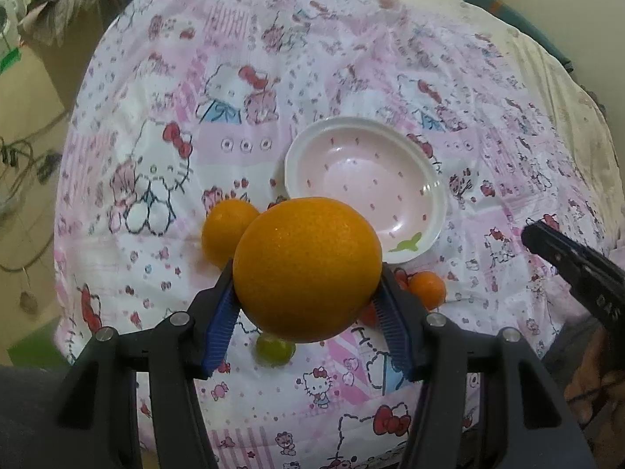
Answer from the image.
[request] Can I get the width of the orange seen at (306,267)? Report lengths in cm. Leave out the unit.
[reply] 5.2
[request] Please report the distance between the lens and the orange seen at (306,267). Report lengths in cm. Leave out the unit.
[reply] 8.6
